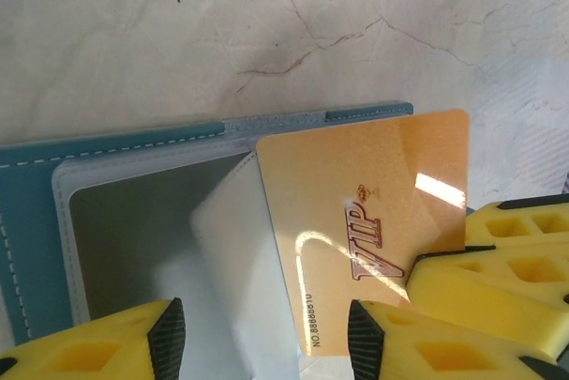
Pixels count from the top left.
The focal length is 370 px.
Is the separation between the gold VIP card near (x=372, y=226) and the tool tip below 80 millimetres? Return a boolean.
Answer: true
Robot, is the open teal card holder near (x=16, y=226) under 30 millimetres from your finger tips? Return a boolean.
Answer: false
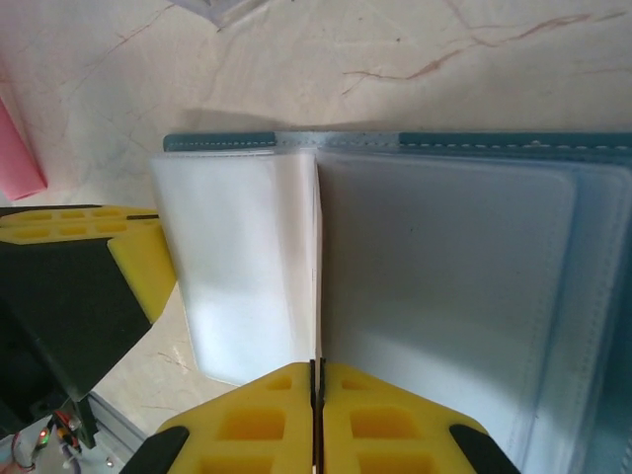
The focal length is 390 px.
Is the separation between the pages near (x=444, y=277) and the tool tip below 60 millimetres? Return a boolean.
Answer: true
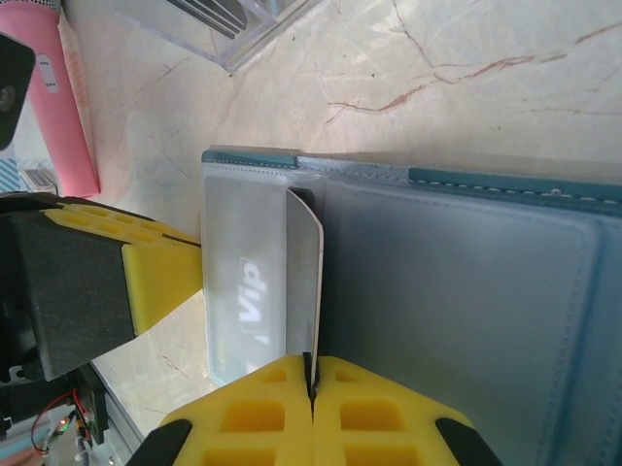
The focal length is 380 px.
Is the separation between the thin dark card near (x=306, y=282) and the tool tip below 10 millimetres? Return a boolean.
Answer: false
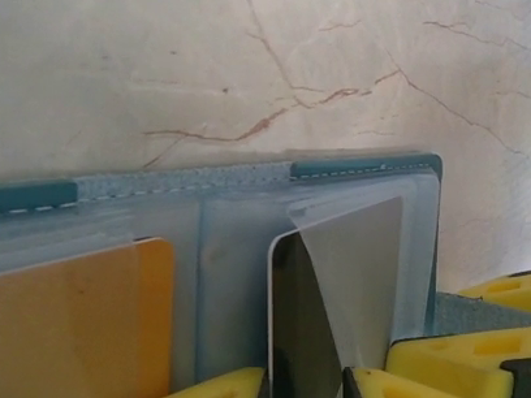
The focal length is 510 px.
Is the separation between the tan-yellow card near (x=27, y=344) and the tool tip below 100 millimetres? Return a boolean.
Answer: true
